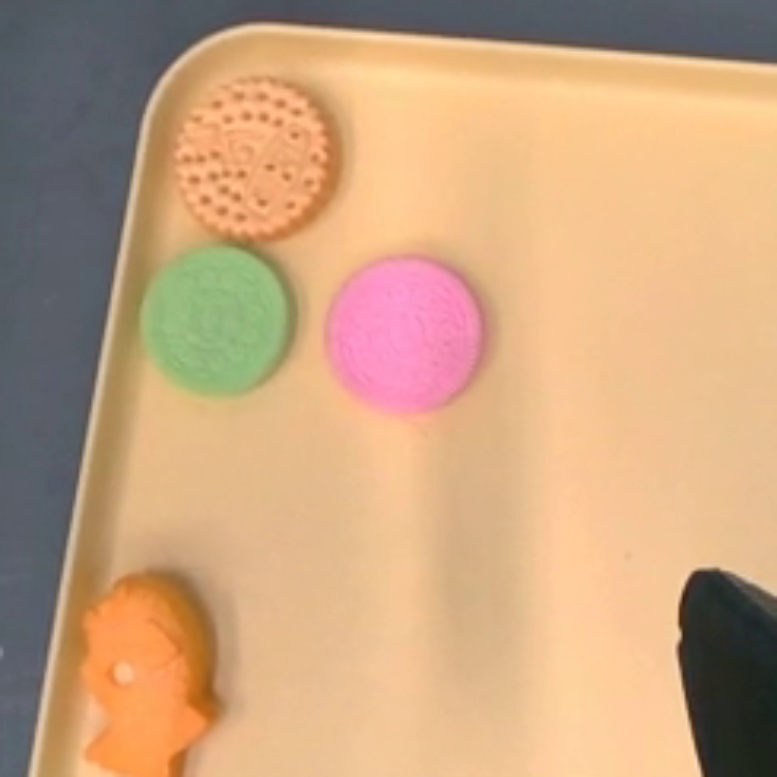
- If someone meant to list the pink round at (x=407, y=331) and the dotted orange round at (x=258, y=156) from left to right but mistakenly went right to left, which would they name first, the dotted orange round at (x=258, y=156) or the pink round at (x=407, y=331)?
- The pink round
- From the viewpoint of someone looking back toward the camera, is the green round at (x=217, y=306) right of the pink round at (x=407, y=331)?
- Yes
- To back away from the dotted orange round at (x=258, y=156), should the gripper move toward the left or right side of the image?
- Right
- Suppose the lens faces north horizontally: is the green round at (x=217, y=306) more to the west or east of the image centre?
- West
